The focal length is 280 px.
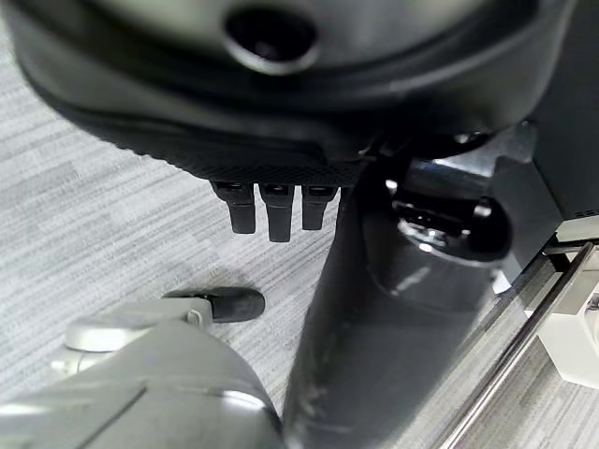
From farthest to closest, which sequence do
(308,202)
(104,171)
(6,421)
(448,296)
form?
(104,171) > (308,202) > (6,421) > (448,296)

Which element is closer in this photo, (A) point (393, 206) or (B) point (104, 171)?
(A) point (393, 206)

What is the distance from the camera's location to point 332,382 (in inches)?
3.06

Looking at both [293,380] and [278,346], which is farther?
[278,346]

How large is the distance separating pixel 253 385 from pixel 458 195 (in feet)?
0.358

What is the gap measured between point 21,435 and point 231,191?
9.5 centimetres

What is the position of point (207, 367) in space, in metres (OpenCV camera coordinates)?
(-0.044, 0.055, 0.119)

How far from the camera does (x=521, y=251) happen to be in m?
0.670

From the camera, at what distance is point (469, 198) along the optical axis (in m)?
0.062

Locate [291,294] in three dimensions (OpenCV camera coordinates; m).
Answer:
(-0.048, 0.135, 0.651)

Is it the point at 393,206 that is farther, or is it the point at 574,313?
the point at 574,313

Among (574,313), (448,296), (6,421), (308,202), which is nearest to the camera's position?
(448,296)

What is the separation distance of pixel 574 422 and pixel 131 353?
1350 millimetres

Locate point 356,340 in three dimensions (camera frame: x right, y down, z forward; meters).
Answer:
(0.011, 0.026, 0.069)

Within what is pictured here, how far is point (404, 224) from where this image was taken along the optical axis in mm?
59

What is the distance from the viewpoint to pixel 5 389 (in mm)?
475

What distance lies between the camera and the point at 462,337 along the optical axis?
6.4 centimetres

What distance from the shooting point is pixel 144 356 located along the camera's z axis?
11.8 cm

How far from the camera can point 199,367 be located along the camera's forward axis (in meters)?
0.117

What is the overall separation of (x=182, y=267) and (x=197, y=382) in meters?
0.527

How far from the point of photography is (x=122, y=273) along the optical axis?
550mm

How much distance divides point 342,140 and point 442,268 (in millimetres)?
34

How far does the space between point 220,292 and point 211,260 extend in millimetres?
74
